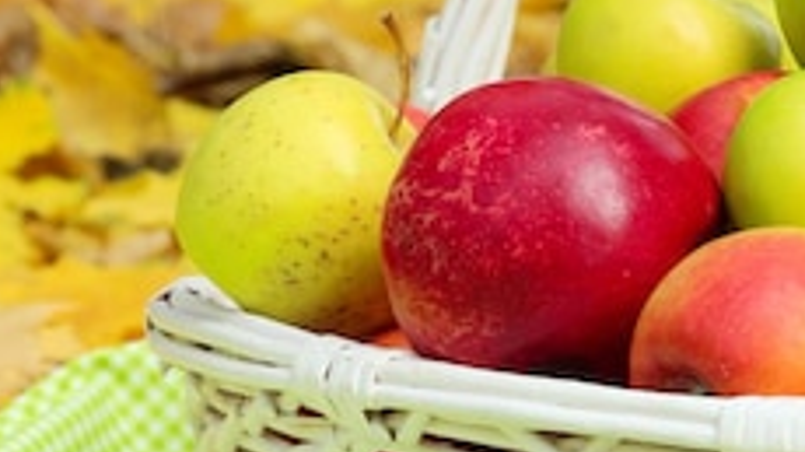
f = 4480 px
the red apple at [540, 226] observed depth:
107.2 centimetres
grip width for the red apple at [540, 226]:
8.1 centimetres
